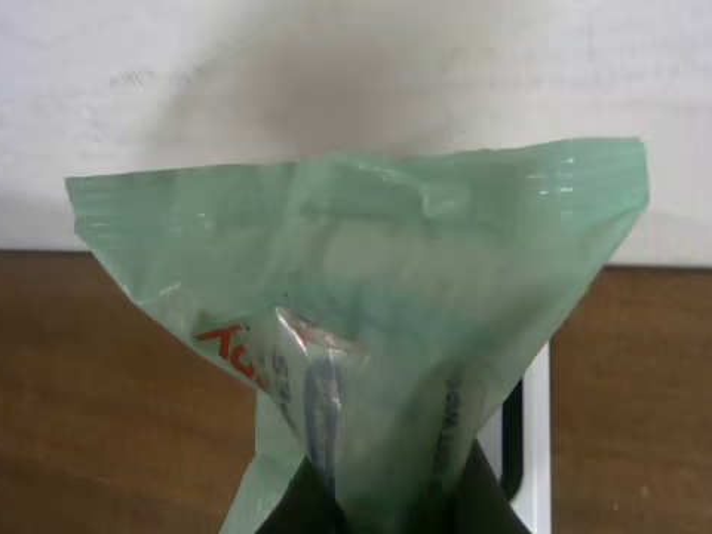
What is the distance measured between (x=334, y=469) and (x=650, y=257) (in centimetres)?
21.1

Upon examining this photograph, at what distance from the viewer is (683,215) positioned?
0.19 m

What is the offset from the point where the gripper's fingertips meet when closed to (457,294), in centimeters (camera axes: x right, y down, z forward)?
(1.8, -2.8, 2.0)

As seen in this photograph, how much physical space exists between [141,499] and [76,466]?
59mm

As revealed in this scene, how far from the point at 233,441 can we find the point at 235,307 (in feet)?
0.51

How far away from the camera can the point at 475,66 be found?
0.15m

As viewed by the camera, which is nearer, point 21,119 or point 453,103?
point 453,103

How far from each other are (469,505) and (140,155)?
0.809 ft

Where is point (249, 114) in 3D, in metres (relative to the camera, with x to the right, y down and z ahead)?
(-0.043, -0.063, 0.202)

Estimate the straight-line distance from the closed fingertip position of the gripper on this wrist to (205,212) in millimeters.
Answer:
79

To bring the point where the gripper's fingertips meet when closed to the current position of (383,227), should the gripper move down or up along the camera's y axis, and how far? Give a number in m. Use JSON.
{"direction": "up", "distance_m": 0.044}

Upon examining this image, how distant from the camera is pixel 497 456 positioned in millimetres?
145

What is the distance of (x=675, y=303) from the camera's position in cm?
20.3

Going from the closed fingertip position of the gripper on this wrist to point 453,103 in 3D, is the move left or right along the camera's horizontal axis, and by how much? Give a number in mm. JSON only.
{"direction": "right", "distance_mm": 28}

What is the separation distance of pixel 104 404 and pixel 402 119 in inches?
10.27

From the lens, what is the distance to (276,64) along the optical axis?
0.17m

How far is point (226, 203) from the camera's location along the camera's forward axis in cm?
13.2

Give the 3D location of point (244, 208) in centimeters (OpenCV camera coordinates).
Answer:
(-3.0, -1.6, 13.1)

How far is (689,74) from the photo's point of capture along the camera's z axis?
0.13 m

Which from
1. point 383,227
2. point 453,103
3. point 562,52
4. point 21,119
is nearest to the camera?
point 383,227

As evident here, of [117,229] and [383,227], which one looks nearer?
[383,227]

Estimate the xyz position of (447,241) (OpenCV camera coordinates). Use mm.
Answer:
(22, -6, 114)

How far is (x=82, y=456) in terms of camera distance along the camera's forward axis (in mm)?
302

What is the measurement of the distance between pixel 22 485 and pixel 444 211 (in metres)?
0.34

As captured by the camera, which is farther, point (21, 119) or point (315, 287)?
point (21, 119)

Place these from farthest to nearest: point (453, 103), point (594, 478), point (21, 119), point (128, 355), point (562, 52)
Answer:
point (128, 355) > point (21, 119) > point (594, 478) > point (453, 103) > point (562, 52)

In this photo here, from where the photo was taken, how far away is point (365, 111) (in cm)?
18.2
